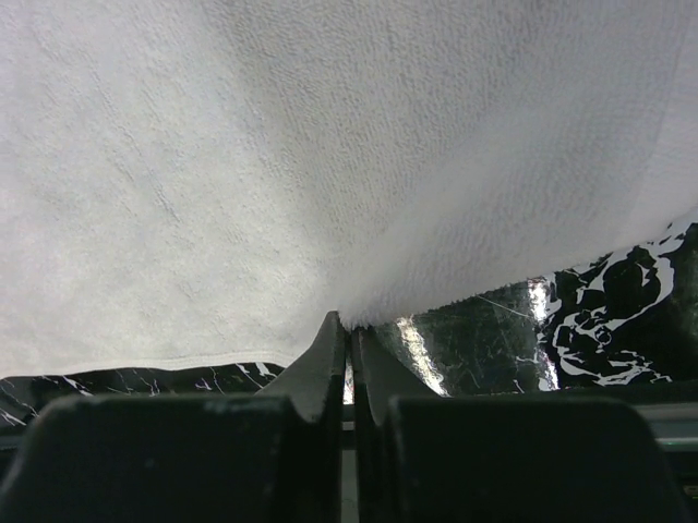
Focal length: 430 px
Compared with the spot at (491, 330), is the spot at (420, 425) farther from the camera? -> No
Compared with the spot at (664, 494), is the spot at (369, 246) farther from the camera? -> Yes
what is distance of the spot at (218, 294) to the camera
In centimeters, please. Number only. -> 21.1
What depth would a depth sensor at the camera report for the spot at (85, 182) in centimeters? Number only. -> 18.6
